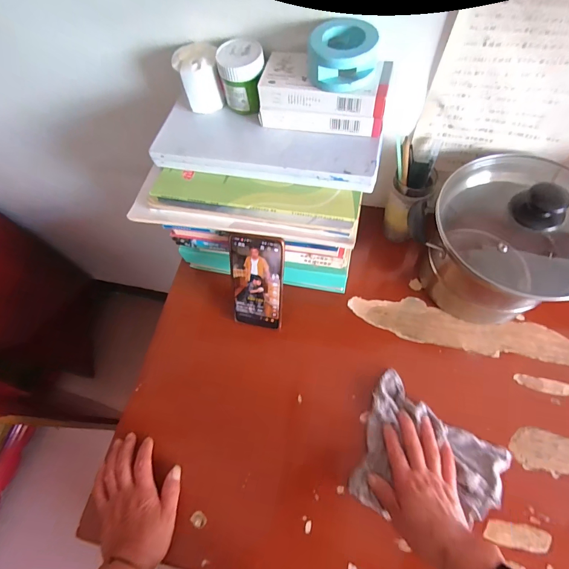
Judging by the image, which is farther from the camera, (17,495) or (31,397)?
(31,397)

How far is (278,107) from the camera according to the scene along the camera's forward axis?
1.332ft

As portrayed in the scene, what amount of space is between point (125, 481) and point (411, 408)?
38.9cm

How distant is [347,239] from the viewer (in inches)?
15.63

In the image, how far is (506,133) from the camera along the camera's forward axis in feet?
1.482

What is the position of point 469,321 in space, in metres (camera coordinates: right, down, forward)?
(0.291, 0.057, 0.533)

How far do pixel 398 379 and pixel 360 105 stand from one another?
1.197 feet

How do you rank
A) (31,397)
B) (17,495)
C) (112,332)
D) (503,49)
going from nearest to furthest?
(503,49) → (17,495) → (31,397) → (112,332)

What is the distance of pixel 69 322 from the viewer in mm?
1455

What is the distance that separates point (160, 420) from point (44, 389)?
3.905 feet

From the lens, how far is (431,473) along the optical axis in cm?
41.9

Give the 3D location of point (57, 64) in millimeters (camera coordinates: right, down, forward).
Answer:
(-636, -616, 952)

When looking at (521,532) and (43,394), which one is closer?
(521,532)

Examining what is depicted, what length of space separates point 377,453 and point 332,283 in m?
0.254

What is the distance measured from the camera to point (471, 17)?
1.137ft

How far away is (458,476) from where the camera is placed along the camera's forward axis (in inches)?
16.89

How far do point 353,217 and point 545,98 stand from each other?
0.270 metres

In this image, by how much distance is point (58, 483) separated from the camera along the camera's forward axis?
1325 mm

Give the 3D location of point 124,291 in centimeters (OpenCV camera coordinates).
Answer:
(-75.2, 3.3, 159.3)

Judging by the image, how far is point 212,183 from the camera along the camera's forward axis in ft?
1.409

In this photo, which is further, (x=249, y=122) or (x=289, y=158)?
(x=249, y=122)

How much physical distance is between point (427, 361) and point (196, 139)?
45.4cm

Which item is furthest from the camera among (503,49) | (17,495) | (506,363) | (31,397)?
(31,397)
